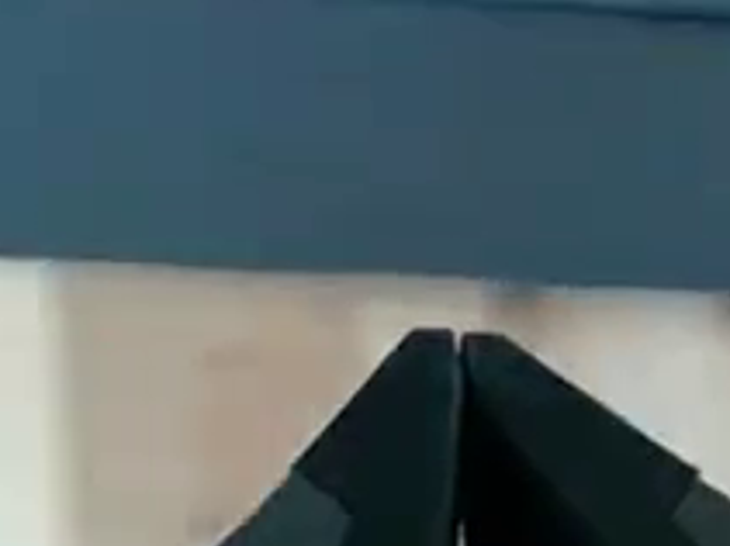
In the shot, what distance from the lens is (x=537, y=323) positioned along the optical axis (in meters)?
0.145

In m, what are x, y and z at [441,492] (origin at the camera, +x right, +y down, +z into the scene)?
(0.005, 0.014, 0.072)

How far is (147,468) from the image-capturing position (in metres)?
0.156

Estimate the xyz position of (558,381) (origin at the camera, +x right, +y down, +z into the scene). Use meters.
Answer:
(0.015, 0.008, 0.089)

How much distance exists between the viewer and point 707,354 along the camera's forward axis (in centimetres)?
14.1

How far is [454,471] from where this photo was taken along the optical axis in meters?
0.076

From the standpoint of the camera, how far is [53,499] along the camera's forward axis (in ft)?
0.519

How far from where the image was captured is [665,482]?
73 mm

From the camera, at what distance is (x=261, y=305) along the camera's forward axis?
5.97 inches

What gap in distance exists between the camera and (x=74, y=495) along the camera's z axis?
0.517 ft

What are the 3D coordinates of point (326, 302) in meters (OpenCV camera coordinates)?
(-0.005, 0.004, 0.150)

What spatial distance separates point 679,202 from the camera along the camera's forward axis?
138mm
